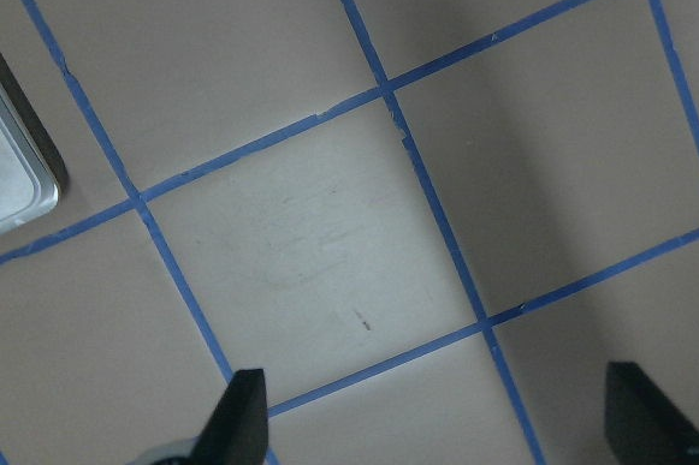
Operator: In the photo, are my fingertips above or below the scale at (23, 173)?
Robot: In the photo, the fingertips are below the scale at (23, 173).
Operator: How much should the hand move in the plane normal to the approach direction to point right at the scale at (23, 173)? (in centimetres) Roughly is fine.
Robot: You'd move 31 cm to the left and 3 cm up.
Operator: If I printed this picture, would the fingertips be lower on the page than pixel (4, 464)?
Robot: No.
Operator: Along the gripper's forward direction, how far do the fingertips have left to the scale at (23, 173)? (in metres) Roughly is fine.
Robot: About 0.29 m.
